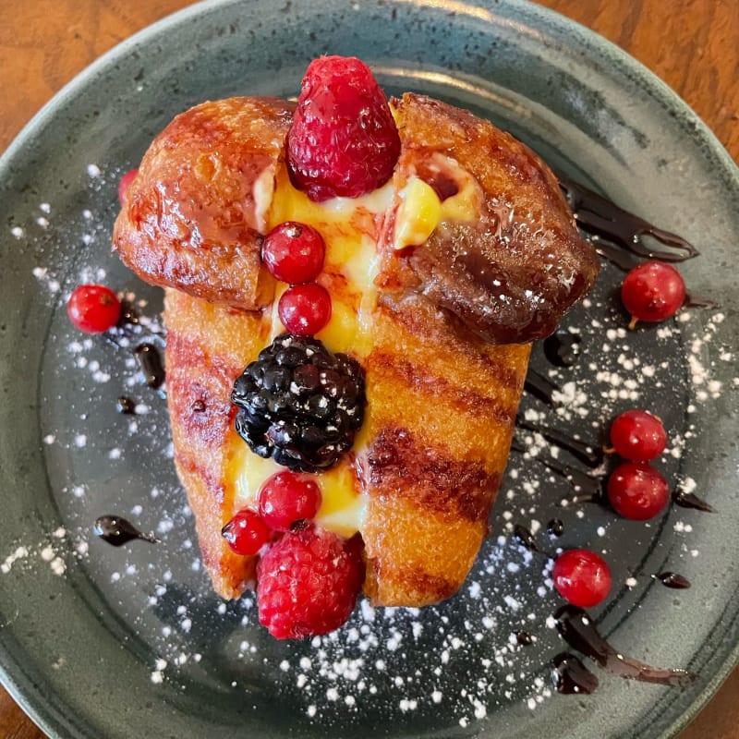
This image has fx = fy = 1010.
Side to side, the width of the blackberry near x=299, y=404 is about 2.6 centimeters.
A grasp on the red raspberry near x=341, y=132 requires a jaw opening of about 2.1 centimeters.
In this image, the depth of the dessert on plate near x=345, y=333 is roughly 20.9 centimeters.
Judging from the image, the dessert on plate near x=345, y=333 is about 11.6 centimeters long.
